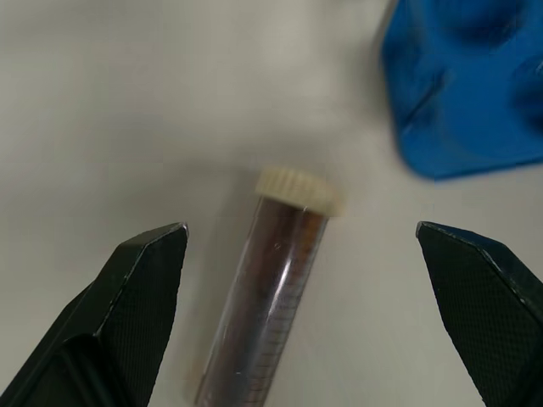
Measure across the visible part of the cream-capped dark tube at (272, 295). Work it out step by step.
Physical size ~ 2.8 cm
Endpoints: (233, 284), (299, 303)
Size in the image = sqrt((299 - 233)**2 + (303 - 284)**2) = 69 px
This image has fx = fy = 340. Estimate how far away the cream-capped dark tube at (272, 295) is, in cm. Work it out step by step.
Distance = focal length * physical size / size in the image = 340 * 2.8 / 69 = 13.8 cm
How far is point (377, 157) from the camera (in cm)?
14.9
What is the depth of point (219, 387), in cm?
13.4
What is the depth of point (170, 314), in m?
0.085
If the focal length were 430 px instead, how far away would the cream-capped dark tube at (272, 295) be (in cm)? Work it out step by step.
Distance = focal length * physical size / size in the image = 430 * 2.8 / 69 = 17.4 cm
